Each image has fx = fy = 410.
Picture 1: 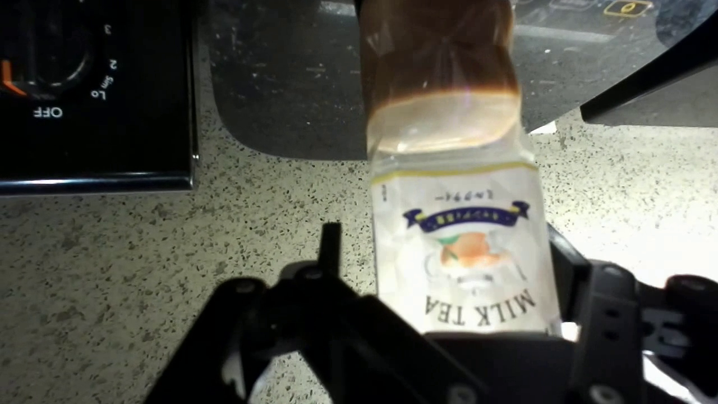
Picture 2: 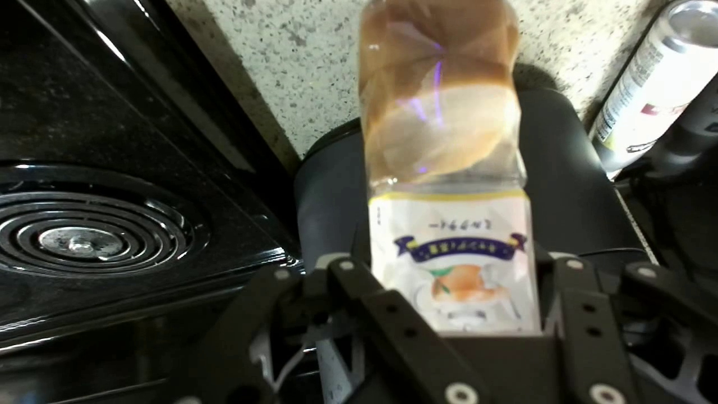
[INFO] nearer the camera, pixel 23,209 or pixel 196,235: Pixel 23,209.
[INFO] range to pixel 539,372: 8.6 cm.
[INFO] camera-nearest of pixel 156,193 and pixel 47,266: Pixel 156,193.
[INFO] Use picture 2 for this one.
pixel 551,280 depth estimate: 12.1 cm.
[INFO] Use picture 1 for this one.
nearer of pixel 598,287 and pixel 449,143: Pixel 598,287.
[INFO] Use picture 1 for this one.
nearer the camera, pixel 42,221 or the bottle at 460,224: The bottle at 460,224.
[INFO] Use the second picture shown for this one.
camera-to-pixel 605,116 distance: 35.8 cm.
